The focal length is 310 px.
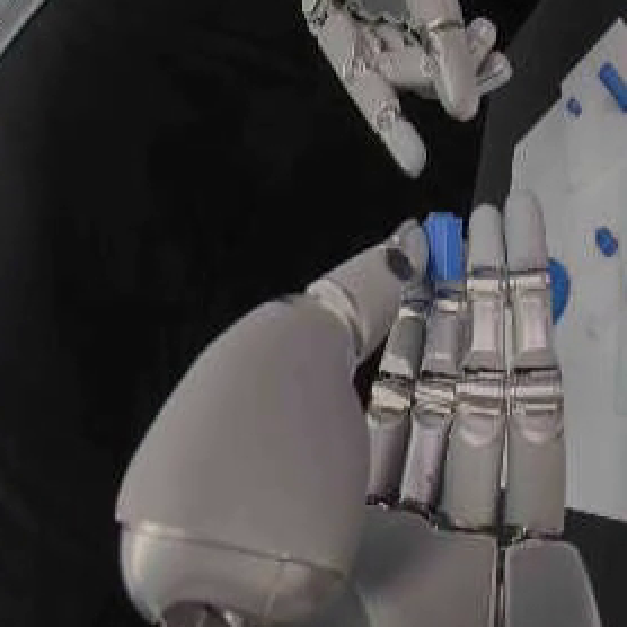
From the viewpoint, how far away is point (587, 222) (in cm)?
19.5

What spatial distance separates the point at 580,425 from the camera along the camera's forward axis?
157mm

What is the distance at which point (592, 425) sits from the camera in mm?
147

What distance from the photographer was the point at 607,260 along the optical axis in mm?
166
